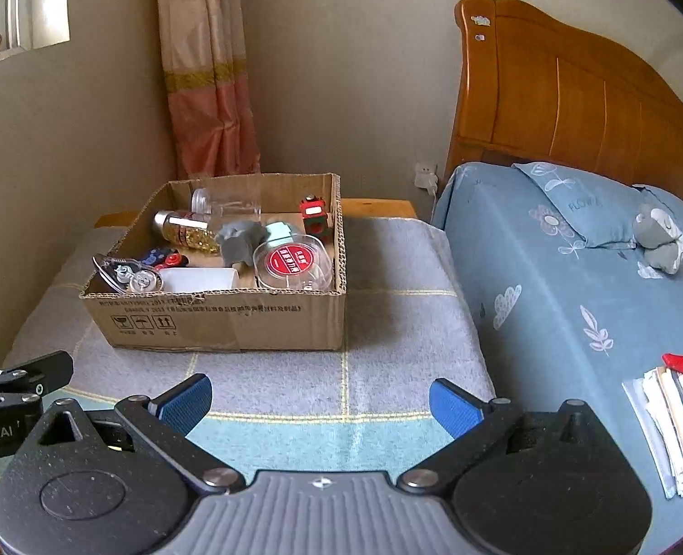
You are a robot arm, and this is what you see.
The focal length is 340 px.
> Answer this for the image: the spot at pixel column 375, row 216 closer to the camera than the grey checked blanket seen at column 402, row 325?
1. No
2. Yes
1
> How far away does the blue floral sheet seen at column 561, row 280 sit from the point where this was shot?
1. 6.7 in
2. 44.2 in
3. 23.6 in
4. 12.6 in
3
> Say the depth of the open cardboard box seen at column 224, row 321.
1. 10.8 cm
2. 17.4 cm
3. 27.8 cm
3
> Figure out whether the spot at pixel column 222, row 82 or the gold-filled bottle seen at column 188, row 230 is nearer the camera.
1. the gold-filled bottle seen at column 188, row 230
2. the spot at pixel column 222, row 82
1
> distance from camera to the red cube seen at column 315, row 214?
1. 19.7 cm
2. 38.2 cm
2
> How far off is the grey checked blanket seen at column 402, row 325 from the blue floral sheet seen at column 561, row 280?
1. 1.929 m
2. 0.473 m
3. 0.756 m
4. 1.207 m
2
